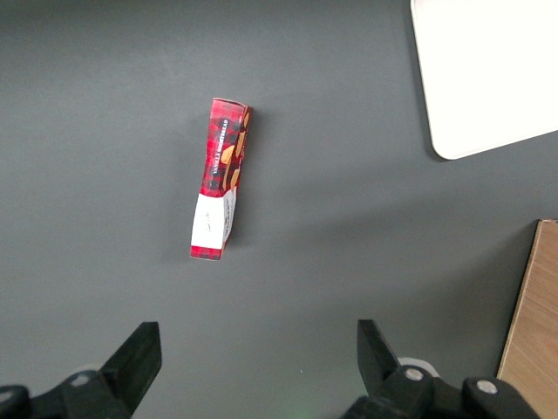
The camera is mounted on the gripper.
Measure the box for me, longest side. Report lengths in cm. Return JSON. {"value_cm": 23.1}
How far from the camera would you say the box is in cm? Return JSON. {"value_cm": 48.2}
